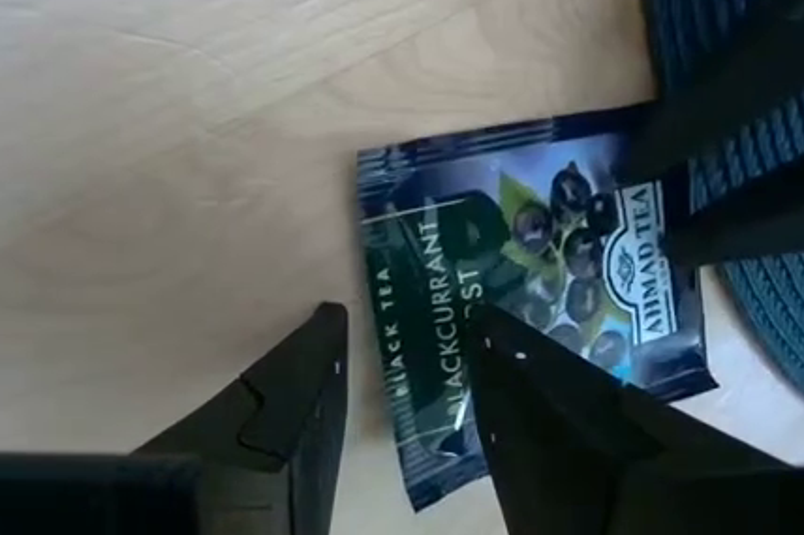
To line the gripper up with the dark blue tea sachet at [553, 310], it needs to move 3.3 cm to the right.
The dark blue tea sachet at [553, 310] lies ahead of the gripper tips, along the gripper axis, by 0.9 cm.
